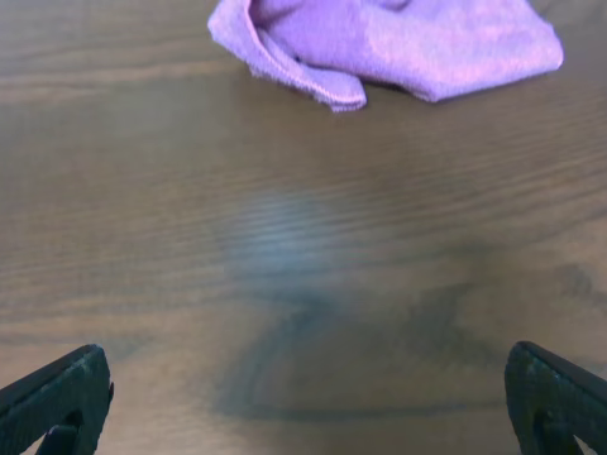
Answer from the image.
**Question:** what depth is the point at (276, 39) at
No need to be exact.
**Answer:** Approximately 26 centimetres.

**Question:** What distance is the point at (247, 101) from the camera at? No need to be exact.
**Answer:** About 27 centimetres.

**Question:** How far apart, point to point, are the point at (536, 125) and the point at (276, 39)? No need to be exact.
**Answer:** Around 17 centimetres, point to point.

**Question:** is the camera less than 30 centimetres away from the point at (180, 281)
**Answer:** Yes

